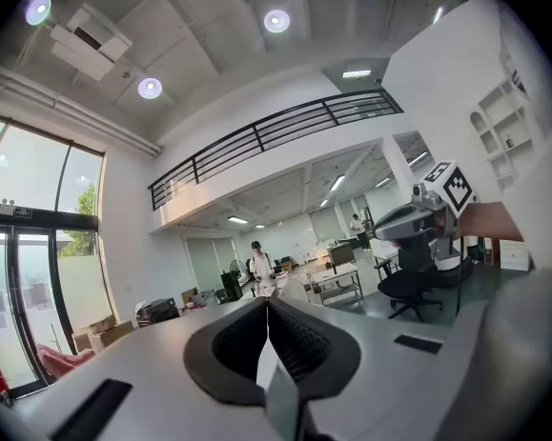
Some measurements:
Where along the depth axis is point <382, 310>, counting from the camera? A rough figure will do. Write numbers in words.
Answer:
one hundred forty-seven centimetres
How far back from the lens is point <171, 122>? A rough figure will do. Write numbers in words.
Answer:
three hundred four centimetres
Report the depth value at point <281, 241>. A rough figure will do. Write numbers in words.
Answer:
five hundred seventy-four centimetres
